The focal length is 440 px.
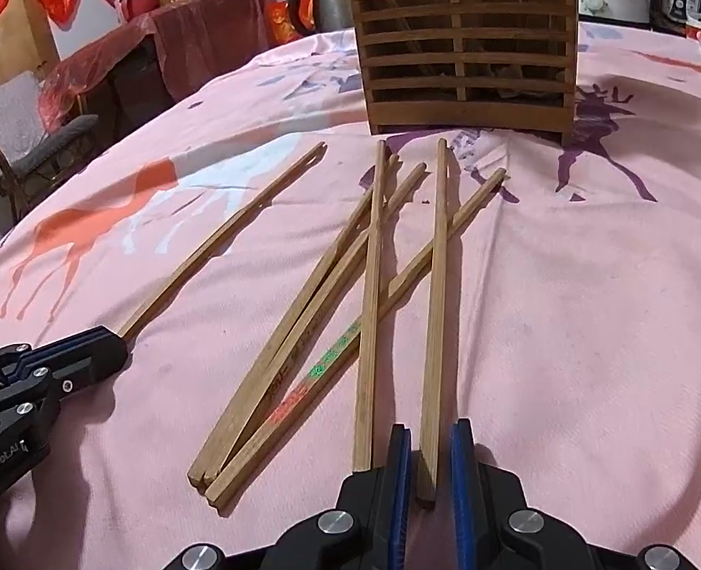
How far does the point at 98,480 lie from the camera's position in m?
0.135

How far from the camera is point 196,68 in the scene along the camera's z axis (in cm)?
165.9

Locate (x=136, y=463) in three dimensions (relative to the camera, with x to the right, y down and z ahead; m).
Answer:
(-0.082, 0.062, 0.138)

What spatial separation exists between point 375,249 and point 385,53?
159 mm

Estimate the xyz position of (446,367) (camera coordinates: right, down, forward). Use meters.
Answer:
(0.031, 0.027, 0.139)

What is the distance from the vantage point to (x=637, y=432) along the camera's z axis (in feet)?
0.330

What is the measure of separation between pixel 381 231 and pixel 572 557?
167 mm

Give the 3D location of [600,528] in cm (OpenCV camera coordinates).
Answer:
(6.0, 6.1, 8.4)

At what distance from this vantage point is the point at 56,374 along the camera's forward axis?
154 millimetres

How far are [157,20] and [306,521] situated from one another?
1.875m

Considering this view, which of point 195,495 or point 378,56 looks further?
point 378,56

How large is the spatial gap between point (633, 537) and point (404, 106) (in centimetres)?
27.6

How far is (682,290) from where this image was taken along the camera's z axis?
132 mm

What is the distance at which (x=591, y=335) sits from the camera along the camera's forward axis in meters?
0.132

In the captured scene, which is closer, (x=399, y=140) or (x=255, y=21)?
(x=399, y=140)

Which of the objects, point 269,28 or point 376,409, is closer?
point 376,409

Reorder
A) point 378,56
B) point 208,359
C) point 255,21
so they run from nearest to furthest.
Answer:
point 208,359, point 378,56, point 255,21

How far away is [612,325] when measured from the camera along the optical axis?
132mm

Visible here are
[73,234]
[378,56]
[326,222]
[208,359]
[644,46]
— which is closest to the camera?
[208,359]

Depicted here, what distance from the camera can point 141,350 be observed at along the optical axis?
187 millimetres

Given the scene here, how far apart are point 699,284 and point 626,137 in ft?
0.487

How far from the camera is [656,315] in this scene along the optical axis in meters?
0.128

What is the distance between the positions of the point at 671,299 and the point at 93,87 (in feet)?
7.482
